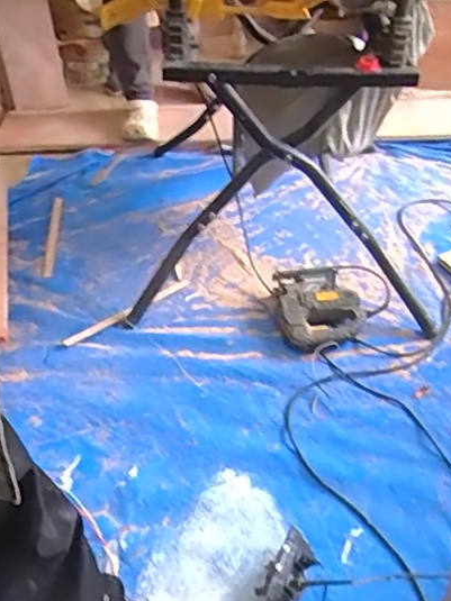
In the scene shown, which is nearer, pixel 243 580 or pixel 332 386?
pixel 243 580

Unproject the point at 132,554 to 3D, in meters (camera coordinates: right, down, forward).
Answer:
(-0.150, 0.414, 1.085)

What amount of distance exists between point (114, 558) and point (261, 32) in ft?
4.326

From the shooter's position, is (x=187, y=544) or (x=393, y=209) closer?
(x=187, y=544)

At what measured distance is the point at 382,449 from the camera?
4.059 ft

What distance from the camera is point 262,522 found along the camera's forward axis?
1.115 meters

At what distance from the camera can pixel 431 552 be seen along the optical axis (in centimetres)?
106.9

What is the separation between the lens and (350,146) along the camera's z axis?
146.6 cm

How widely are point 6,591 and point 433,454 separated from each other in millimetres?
794

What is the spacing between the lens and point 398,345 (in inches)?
55.83

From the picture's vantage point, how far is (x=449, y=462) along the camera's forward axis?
121.3 centimetres

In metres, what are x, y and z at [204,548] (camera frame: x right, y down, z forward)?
(-0.033, 0.411, 1.091)

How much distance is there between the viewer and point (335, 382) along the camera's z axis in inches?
52.77

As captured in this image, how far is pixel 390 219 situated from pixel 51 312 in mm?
954

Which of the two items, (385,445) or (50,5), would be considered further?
(50,5)

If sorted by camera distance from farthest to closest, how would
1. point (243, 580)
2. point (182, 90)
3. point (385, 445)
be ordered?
1. point (182, 90)
2. point (385, 445)
3. point (243, 580)

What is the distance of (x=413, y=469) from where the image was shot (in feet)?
3.897

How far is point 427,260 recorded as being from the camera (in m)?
1.650

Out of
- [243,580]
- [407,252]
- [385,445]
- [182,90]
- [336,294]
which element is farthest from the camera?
[182,90]

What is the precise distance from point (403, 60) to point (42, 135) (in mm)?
1445

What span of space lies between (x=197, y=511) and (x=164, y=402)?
0.813 ft

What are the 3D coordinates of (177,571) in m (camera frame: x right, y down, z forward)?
(-0.075, 0.436, 1.066)

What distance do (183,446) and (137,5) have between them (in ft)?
2.732
